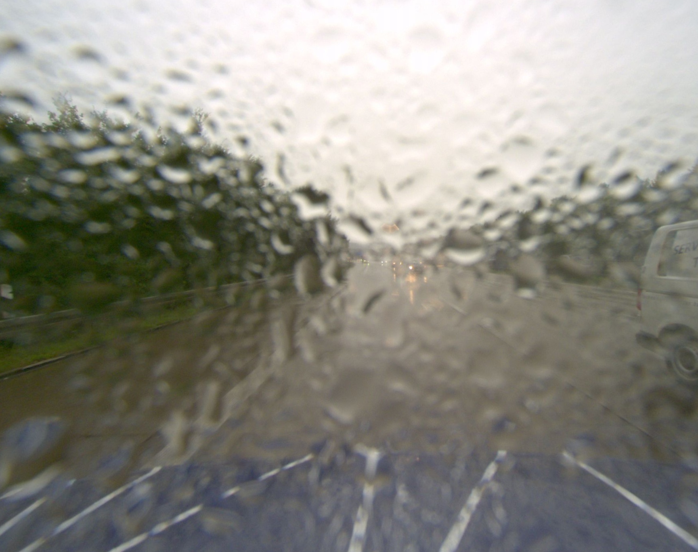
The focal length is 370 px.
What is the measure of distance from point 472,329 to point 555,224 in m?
78.7

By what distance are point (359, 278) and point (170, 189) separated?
1776 centimetres

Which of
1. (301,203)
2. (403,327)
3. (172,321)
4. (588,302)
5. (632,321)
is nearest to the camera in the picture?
(632,321)

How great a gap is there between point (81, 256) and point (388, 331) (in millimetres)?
10536

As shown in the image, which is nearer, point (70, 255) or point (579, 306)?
point (579, 306)

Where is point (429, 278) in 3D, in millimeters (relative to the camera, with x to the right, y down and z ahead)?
(6562, 198, 29181)

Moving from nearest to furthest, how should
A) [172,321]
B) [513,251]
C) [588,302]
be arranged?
[588,302] < [172,321] < [513,251]

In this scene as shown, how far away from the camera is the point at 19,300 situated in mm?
10947

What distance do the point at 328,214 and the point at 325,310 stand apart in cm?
4713

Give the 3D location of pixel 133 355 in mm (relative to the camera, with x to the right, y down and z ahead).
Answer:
(-4086, 1510, 7447)

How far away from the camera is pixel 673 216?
45144mm

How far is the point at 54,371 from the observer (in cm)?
635

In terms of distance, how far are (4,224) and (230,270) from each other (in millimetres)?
14117

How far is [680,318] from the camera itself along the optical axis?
12.3ft

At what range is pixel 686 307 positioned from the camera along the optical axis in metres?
3.73

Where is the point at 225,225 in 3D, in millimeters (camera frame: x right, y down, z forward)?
(-7404, -3102, 23035)

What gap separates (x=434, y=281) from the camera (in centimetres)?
2503

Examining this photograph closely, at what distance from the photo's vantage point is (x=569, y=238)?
66.3m

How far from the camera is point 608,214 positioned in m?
57.0

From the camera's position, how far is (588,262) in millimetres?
5627

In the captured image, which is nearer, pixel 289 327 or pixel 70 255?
pixel 289 327

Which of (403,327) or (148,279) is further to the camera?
(148,279)

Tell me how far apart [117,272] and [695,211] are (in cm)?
5360
